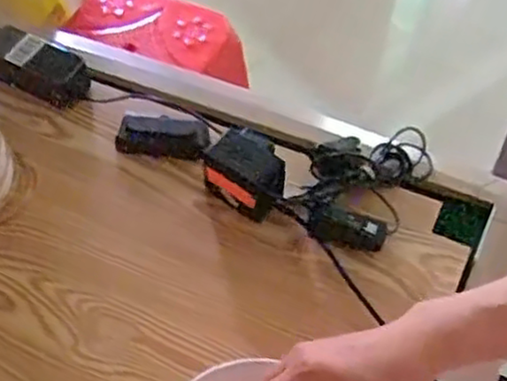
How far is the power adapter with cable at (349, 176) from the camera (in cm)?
72.7
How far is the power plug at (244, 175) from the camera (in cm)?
71.7
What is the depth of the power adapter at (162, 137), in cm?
78.8
